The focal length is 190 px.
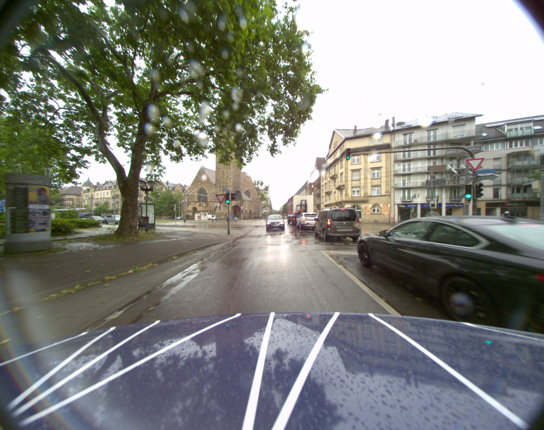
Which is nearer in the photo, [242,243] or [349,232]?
[349,232]

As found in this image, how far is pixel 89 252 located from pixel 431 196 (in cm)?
4689

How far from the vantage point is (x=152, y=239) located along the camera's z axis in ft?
37.8

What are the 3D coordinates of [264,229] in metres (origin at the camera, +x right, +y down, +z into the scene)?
(-0.94, 1.31, 20.15)

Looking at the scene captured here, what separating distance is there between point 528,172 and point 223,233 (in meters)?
53.1

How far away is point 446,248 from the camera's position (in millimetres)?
2891

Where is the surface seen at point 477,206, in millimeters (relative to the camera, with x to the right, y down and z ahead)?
(38972, -2074, 36371)

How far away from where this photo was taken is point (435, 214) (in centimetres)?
3908

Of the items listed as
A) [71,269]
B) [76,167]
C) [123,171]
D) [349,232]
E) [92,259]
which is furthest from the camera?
[76,167]

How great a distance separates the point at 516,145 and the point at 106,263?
58.7 meters

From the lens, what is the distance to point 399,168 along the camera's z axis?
126 ft

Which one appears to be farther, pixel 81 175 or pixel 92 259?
pixel 81 175

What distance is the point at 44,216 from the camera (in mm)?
7085

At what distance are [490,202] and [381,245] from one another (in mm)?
49712

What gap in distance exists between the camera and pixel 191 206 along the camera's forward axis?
72.5 metres

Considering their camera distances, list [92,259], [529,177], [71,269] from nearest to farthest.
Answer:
[71,269], [92,259], [529,177]

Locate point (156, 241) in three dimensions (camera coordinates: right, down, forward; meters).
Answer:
(-6.82, 1.43, 11.20)

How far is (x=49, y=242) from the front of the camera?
7.31 m

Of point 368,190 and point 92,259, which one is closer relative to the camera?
point 92,259

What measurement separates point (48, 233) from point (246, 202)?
6077 centimetres

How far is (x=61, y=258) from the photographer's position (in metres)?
6.76

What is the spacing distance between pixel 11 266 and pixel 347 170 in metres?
45.4

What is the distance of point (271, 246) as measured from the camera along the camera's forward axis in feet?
32.1
